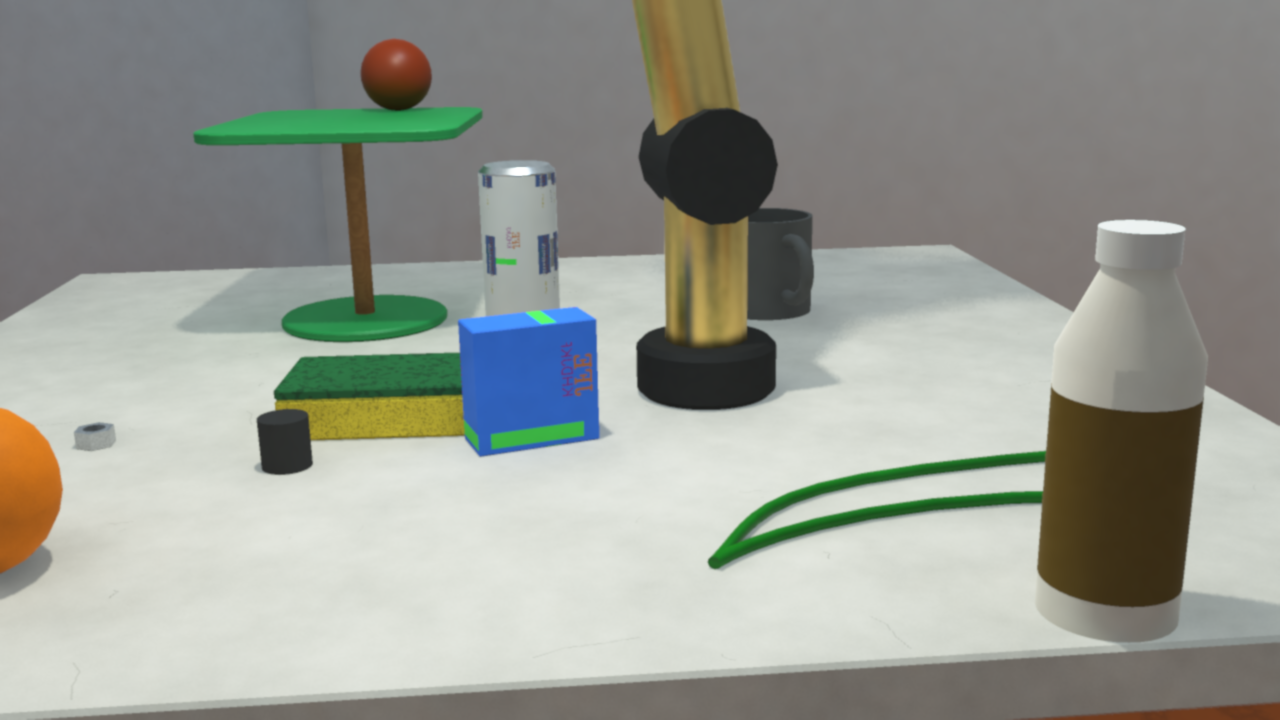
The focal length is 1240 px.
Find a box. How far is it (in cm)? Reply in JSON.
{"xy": [529, 380], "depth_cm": 68.5}
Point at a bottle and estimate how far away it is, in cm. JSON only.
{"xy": [1122, 443], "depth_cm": 45.6}
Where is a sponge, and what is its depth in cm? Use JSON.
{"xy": [376, 395], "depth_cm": 70.9}
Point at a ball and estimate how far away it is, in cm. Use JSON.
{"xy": [396, 74], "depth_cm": 97.9}
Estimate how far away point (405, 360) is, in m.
0.763
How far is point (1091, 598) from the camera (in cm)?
47.6
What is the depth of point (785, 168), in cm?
338.3
